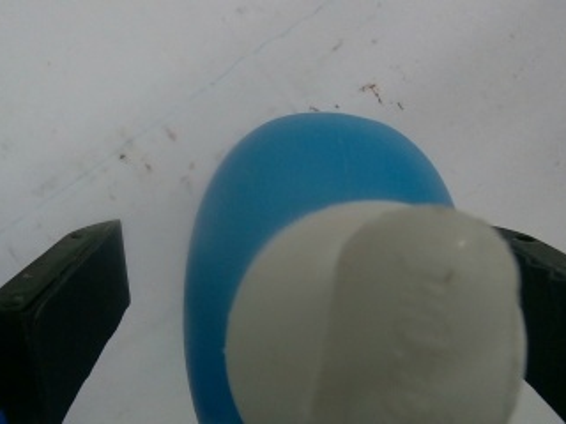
How far off is the surface at (107,92) from whoever took this picture? Reply in plain English.

I'd estimate 223mm.

Need depth of the surface at (22,225) from the camera. Reply in plain English.

That's 218mm.

The surface at (529,205) to the surface at (250,53), how far? Reply in plain English.

I'd say 192mm.

